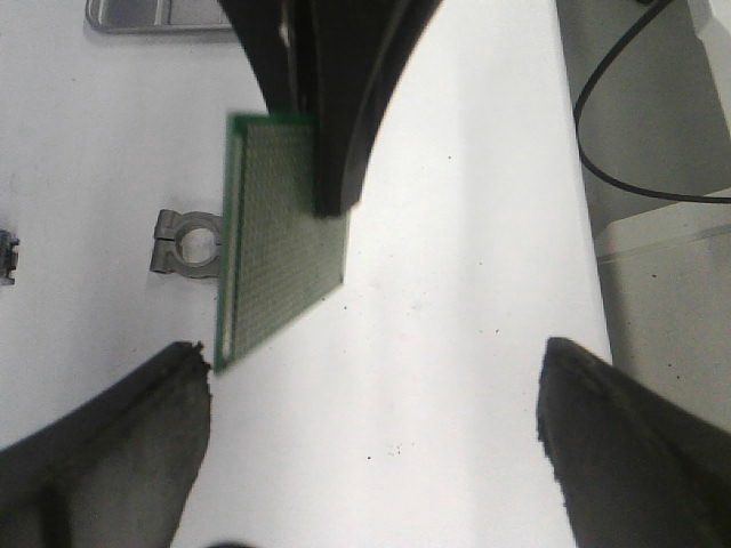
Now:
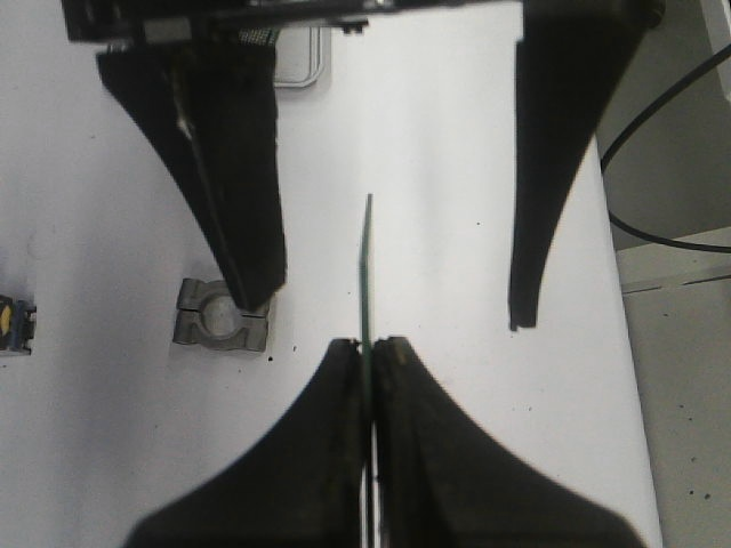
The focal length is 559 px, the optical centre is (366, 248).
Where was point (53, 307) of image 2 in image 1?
[34, 240]
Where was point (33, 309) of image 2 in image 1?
[16, 242]
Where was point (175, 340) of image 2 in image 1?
[151, 268]
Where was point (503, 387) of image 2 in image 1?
[470, 311]
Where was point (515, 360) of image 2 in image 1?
[483, 285]
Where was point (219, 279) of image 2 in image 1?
[196, 210]
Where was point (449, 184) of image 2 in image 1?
[421, 120]
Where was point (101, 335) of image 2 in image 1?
[80, 265]
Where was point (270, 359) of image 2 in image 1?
hidden
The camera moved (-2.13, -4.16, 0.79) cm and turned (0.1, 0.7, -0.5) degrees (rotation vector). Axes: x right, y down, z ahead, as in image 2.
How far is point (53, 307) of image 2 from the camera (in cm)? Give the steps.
Same point in image 1: (34, 240)
Lens distortion: small
Corrected for the turn = (34, 240) rotated by (-0.1, -0.7, 0.5) degrees = (25, 238)
Parallax in y = 238 - 307 = -69 px
Pixels from centre = 238 - 248 = -10 px
Depth = (focal length × move down - pixels from centre × move ahead) / parallax = (559 × (-4.16) - (-10) × 0.79) / (-69) = (-2325.44 - (-7.9)) / (-69) = -2317.54 / (-69) = 33.6 cm
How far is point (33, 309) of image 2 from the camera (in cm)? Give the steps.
Same point in image 1: (16, 242)
Lens distortion: small
Corrected for the turn = (16, 242) rotated by (-0.1, -0.7, 0.5) degrees = (6, 240)
Parallax in y = 240 - 309 = -69 px
Pixels from centre = 240 - 248 = -8 px
Depth = (focal length × move down - pixels from centre × move ahead) / parallax = (559 × (-4.16) - (-8) × 0.79) / (-69) = (-2325.44 - (-6.32)) / (-69) = -2319.12 / (-69) = 33.6 cm
